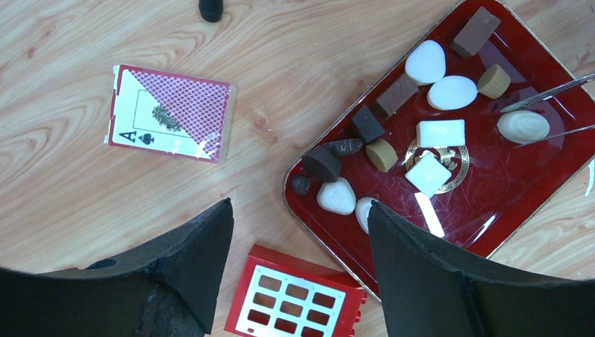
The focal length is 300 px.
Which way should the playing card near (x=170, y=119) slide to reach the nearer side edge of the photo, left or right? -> Left.
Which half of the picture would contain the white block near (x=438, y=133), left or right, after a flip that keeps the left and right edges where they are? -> Right.
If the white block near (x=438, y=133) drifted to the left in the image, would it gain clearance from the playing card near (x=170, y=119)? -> No.
